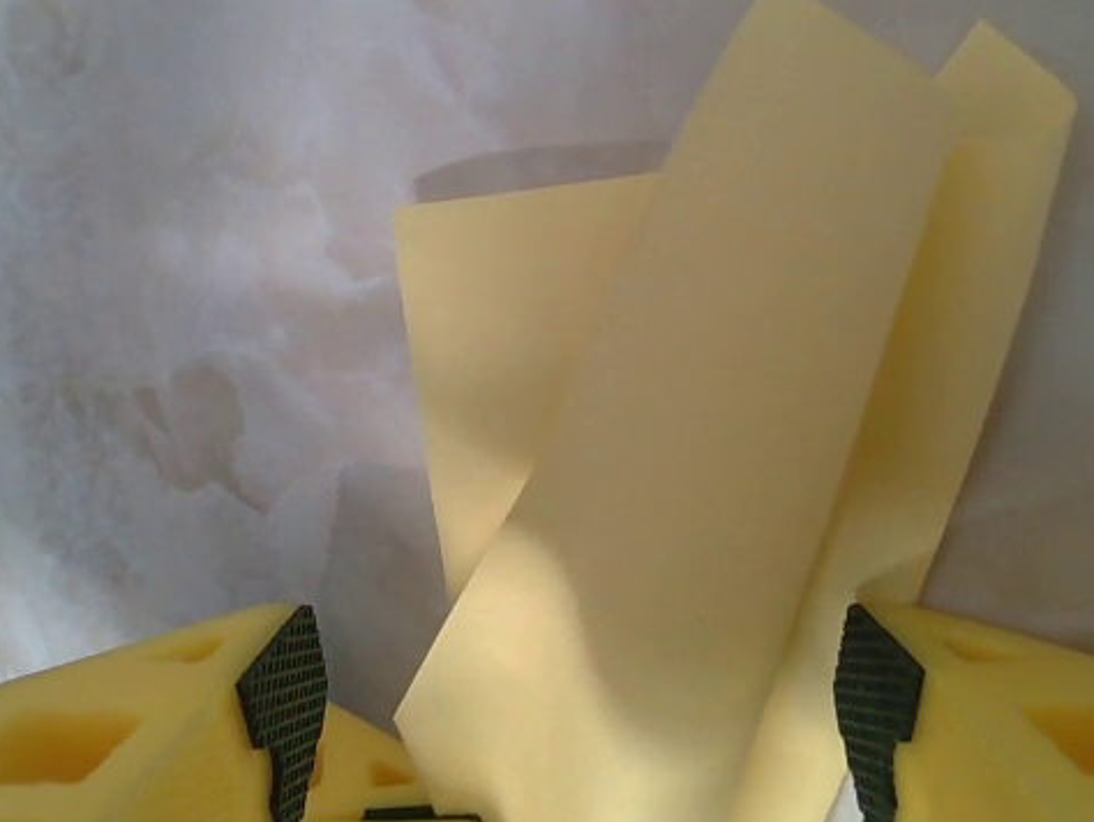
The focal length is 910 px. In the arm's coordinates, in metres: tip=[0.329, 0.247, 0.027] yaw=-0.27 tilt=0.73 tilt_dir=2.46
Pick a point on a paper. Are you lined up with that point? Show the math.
Paper: pixel (742, 437)
Spot straight below the gripper: (672, 590)
Offset right in the picture ≈ 0.008 m
Offset up in the picture ≈ 0.020 m
Picture right, in the arm's axes = (cos(yaw), sin(yaw)) = (cos(-0.27), sin(-0.27)) = (0.964, -0.267)
Picture up, in the arm's axes = (-sin(yaw), cos(yaw)) = (0.267, 0.964)
Move = offset right · picture right + offset up · picture up = 0.008 · (0.964, -0.267) + 0.020 · (0.267, 0.964) = (0.013, 0.017) m
Target = tip + move = (0.329, 0.247) + (0.013, 0.017) = (0.342, 0.264) m
Length of the move = √(0.013² + 0.017²) = 0.021 m
Lined up (within 0.02 m)? 0.021 ≥ 0.02, so no
